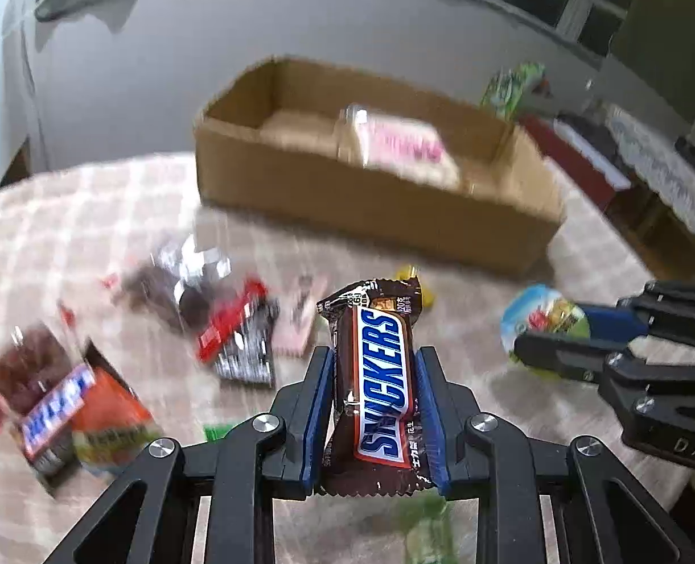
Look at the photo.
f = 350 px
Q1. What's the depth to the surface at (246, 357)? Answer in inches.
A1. 6.4 inches.

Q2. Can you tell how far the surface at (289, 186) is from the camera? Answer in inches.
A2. 8.1 inches.

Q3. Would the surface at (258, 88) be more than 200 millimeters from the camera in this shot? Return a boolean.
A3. True

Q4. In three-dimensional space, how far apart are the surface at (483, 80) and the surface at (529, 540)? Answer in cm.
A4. 95.8 centimeters.

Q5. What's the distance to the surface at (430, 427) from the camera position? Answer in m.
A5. 0.087 meters.

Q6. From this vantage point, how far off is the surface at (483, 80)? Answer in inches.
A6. 29.4 inches.

